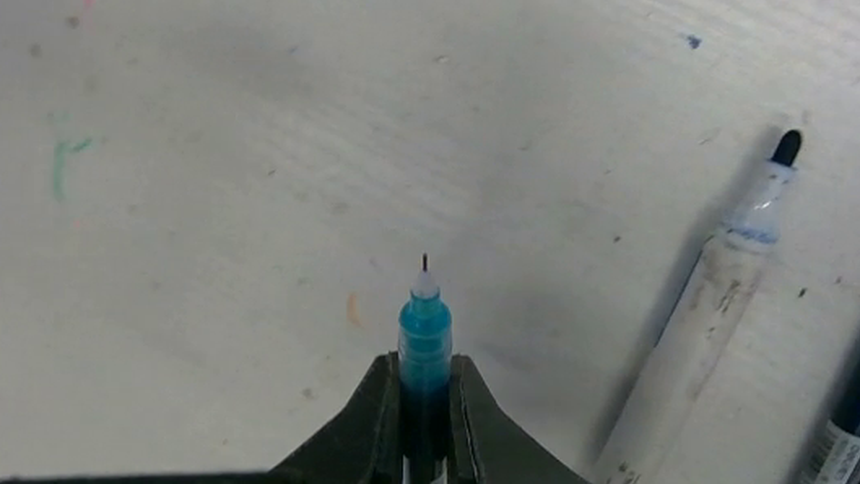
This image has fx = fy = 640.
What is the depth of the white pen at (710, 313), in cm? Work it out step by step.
True size ≈ 1.4 cm
Edges: (680, 298), (735, 326)
Apparent size = √((735 − 680)² + (326 − 298)²) = 62 px
Depth = focal length × true size ÷ apparent size = 640 × 1.4 ÷ 62 = 14.5 cm
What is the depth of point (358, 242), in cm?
17.4
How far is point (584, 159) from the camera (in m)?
0.155
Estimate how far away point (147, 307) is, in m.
0.196
